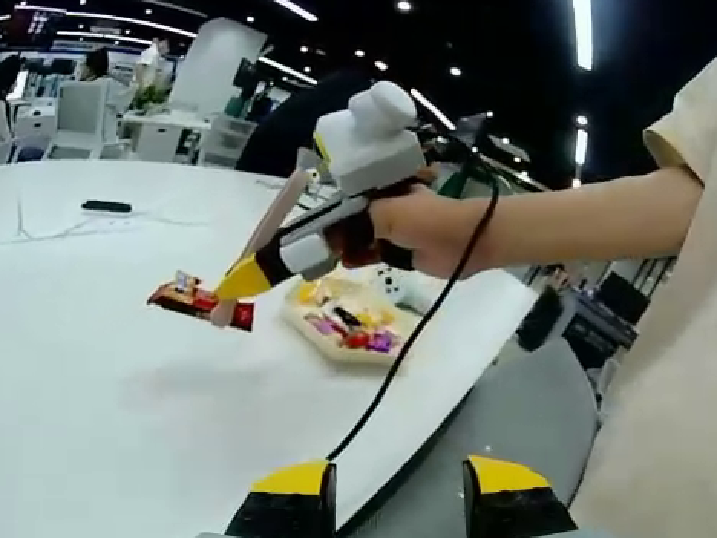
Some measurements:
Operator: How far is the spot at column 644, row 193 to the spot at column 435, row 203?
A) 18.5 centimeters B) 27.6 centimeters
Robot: A) 18.5 centimeters
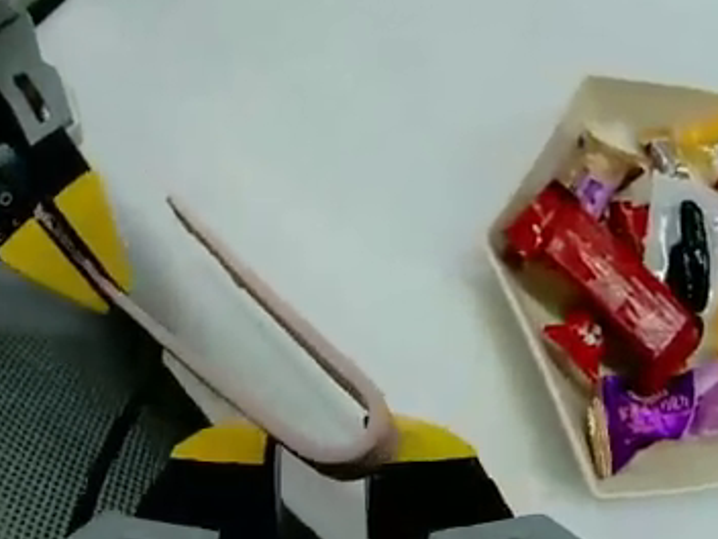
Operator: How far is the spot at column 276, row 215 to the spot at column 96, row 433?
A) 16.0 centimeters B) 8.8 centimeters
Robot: A) 16.0 centimeters
